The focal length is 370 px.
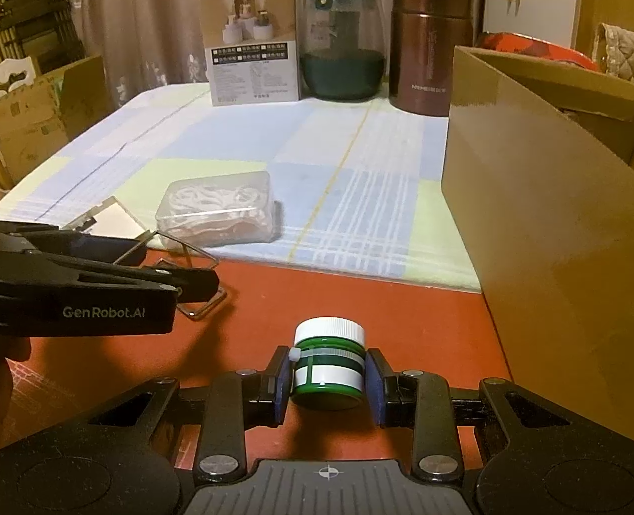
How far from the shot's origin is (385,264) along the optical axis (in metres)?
0.245

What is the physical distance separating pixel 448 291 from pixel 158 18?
1.675 meters

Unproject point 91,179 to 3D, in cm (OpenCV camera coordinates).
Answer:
(-26.2, -9.2, 37.2)

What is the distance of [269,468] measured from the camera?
0.056 metres

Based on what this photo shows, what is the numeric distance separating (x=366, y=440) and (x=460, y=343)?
7.8 cm

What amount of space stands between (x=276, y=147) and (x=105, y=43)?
5.396 feet

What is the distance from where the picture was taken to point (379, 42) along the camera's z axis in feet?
1.522

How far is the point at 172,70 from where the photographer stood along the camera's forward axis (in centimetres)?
145.7

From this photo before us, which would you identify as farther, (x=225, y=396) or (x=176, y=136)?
(x=176, y=136)

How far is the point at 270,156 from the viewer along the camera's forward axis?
0.377m

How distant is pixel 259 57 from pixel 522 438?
53.2 cm

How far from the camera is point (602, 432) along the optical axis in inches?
2.09

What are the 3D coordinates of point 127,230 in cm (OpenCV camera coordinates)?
(-15.9, -2.3, 28.6)

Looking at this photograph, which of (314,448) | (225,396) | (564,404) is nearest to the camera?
(225,396)

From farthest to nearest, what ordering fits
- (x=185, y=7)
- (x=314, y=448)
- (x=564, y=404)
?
(x=185, y=7) → (x=314, y=448) → (x=564, y=404)

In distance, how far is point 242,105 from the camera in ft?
1.677

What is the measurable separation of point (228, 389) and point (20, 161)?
1.386 m

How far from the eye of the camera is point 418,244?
260 millimetres

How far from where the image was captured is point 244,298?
23.0 centimetres

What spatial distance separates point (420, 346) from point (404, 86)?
1.259 feet

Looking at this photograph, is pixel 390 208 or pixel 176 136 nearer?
pixel 390 208

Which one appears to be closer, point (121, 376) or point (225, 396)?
point (225, 396)

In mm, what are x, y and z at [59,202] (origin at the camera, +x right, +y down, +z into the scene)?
(-284, -62, 340)
